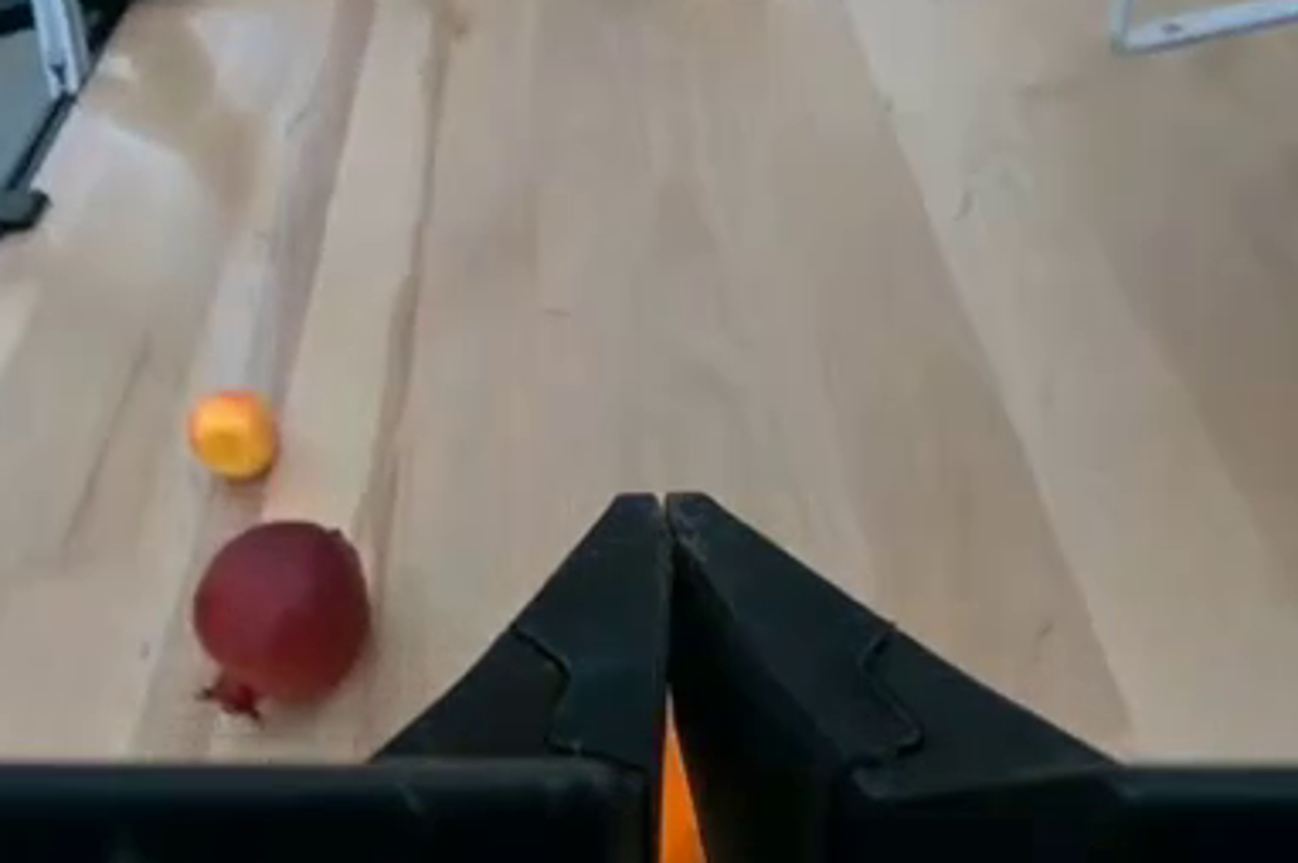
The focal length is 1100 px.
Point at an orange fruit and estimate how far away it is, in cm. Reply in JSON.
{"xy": [229, 423], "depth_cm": 36.2}
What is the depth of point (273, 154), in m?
0.53
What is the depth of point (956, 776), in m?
0.06
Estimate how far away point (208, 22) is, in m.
0.66
